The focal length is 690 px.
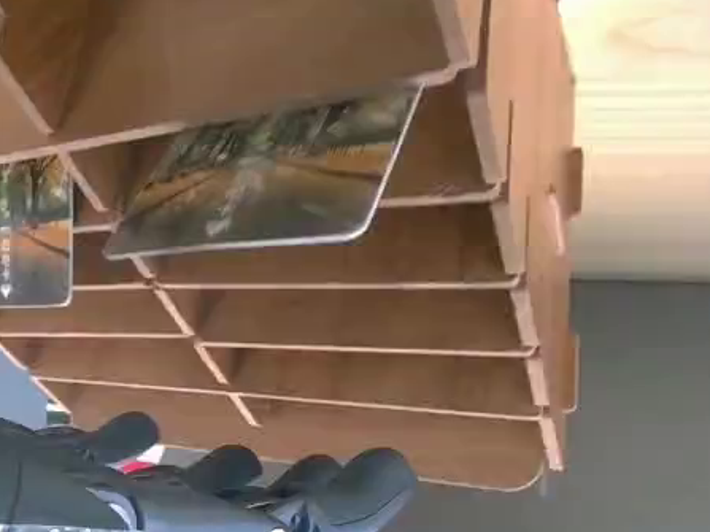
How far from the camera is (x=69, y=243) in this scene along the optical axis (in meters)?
0.177

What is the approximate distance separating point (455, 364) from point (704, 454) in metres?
0.195

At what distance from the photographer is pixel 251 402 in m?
0.235

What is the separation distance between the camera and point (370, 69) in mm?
129

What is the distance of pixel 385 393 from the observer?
0.207 m

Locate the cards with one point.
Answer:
(266, 178)

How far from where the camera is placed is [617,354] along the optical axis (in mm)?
380

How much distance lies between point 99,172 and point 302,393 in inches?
3.65

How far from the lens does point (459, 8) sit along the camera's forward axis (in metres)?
0.115

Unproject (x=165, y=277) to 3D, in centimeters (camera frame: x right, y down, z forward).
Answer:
(-5.4, 0.3, 19.0)

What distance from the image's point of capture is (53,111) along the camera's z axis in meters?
0.158

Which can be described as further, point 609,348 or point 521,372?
point 609,348

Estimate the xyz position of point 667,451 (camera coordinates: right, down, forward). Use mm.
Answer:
(143, 87, 342)

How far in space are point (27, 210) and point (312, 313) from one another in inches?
3.41

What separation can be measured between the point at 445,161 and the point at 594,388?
258mm

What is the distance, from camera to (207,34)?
0.498ft

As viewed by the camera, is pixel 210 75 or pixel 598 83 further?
pixel 598 83
